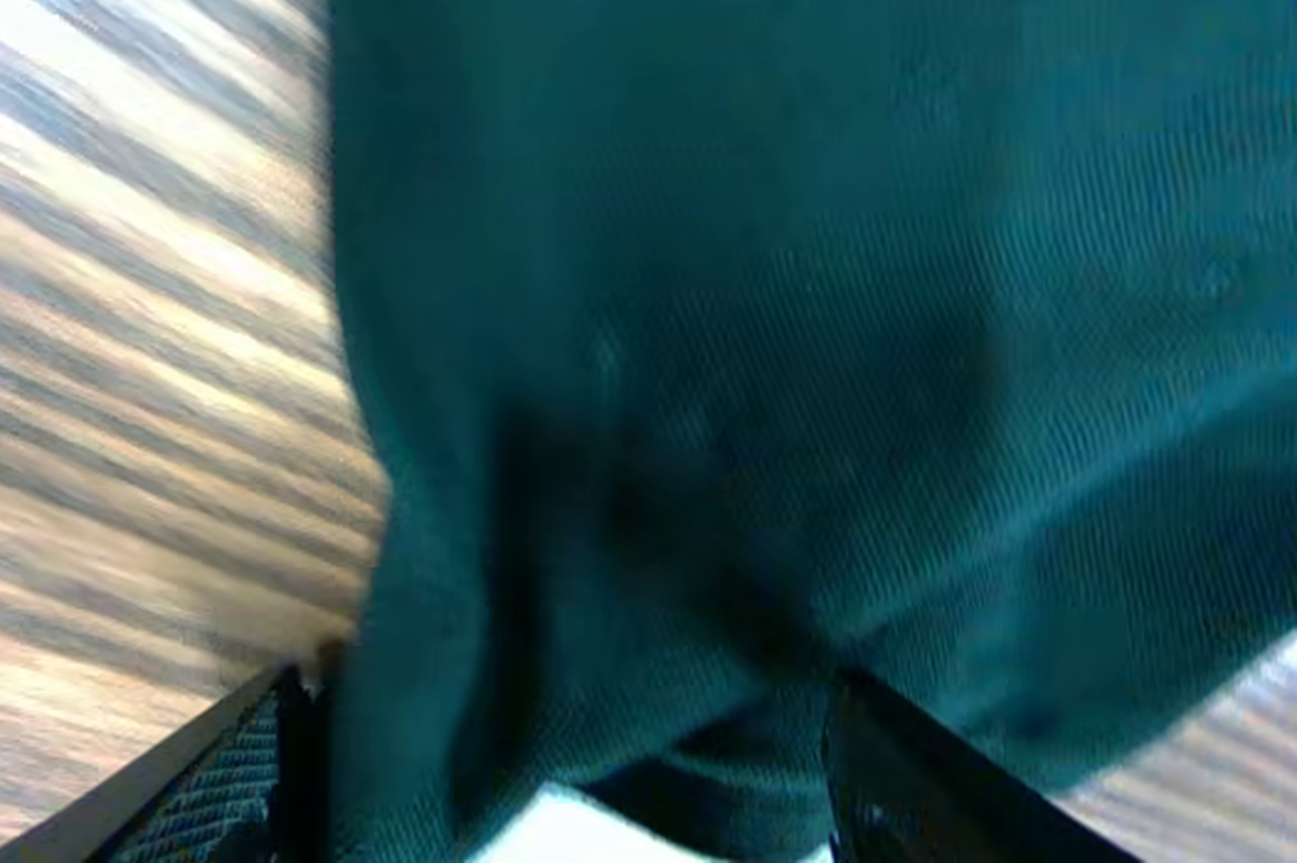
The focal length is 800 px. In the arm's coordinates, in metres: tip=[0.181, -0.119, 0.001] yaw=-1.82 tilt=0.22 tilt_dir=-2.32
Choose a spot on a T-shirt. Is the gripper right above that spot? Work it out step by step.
T-shirt: pixel (849, 267)
Where the gripper would land: (553, 642)
Offset right in the image ≈ 0.033 m
Offset up in the image ≈ 0.048 m
Image right, in the arm's axes = (cos(yaw), sin(yaw)) = (cos(-1.82), sin(-1.82)) = (-0.247, -0.969)
Image up, in the arm's axes = (-sin(yaw), cos(yaw)) = (0.969, -0.247)
Move = offset right × image right + offset up × image up = 0.033 × (-0.247, -0.969) + 0.048 × (0.969, -0.247) = (0.038, -0.044) m
New position = tip + move = (0.181, -0.119) + (0.038, -0.044) = (0.219, -0.163) m
Distance to move = √(0.038² + (-0.044)²) = 0.058 m
Lined up (within 0.02 m)? 0.058 ≥ 0.02, so no
